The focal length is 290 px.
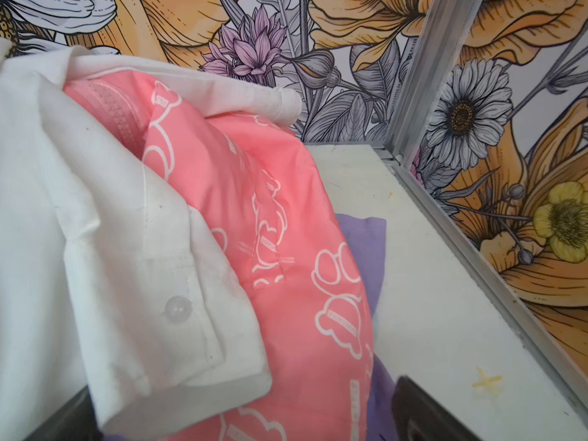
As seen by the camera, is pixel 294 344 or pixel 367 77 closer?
pixel 294 344

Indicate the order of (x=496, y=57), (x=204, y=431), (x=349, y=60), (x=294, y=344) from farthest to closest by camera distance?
(x=349, y=60), (x=496, y=57), (x=294, y=344), (x=204, y=431)

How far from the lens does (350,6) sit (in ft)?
1.23

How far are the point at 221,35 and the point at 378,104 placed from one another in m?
0.25

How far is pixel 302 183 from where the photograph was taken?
0.733 ft

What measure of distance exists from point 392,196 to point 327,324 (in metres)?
0.23

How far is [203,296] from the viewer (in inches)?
4.86

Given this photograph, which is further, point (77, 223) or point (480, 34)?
point (480, 34)

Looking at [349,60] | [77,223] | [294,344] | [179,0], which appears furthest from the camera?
[349,60]

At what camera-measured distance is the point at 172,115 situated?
156 mm

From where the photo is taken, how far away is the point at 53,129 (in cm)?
11.3

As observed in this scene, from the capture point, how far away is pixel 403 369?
208mm

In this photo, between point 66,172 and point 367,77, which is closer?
point 66,172

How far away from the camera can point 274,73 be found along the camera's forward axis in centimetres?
40.0

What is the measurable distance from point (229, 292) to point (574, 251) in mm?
315

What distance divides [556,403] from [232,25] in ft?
1.44

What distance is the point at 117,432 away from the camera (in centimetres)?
7.7

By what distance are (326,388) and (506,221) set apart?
11.96 inches

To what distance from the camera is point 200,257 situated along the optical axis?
0.429 ft

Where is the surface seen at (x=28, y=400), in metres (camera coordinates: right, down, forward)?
(-0.089, 0.056, 0.081)

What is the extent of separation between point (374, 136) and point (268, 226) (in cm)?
36.9

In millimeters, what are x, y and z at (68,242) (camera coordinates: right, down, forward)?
(-83, 8, 93)

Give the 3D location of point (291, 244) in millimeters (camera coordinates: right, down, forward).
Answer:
(-3, 16, 194)
